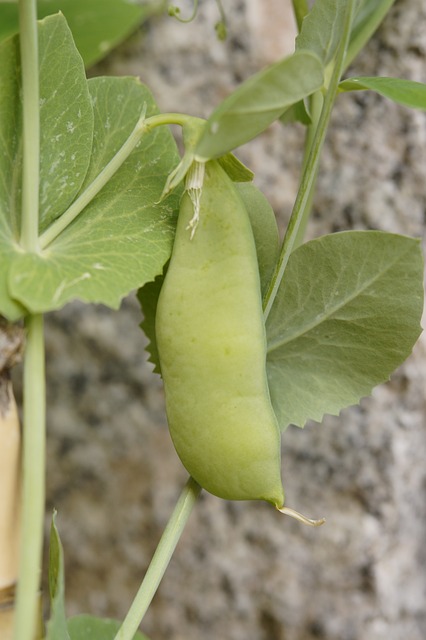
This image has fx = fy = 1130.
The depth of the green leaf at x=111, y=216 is 10.1 inches.
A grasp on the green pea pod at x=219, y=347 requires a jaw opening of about 0.9 inches.
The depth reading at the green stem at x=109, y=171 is 9.9 inches.
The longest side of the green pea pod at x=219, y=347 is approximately 2.8 inches.
